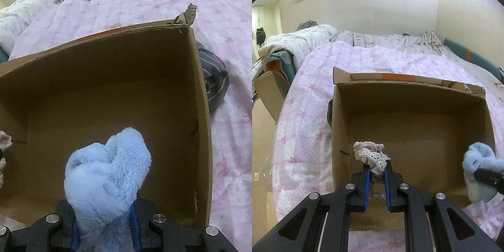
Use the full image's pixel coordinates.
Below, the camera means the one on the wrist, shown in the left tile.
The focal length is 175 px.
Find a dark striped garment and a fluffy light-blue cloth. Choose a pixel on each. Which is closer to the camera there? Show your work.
Dark striped garment: at (214, 82), depth ≈ 20.2 cm
Fluffy light-blue cloth: at (108, 169), depth ≈ 9.8 cm
Depths: 9.8 < 20.2
Answer: fluffy light-blue cloth
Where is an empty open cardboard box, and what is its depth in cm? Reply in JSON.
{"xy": [97, 93], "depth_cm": 25.3}
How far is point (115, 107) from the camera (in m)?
0.240
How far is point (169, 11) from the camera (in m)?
0.399
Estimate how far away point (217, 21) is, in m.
0.312
